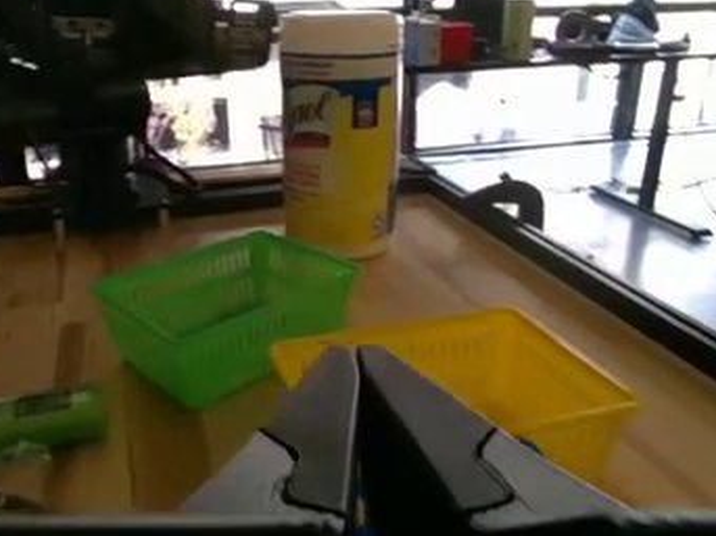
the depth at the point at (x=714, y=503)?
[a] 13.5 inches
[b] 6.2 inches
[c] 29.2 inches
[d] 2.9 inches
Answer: a
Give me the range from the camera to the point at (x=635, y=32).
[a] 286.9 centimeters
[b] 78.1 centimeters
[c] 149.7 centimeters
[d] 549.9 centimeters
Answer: a
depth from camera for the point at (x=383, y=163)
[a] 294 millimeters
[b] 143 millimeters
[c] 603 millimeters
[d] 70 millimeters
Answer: c
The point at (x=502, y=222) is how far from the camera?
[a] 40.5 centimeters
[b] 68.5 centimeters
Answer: b
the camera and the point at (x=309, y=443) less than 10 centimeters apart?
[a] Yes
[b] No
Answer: a
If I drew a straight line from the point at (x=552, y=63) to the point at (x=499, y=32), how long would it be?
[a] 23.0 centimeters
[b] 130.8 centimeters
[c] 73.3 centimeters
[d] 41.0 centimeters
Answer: a
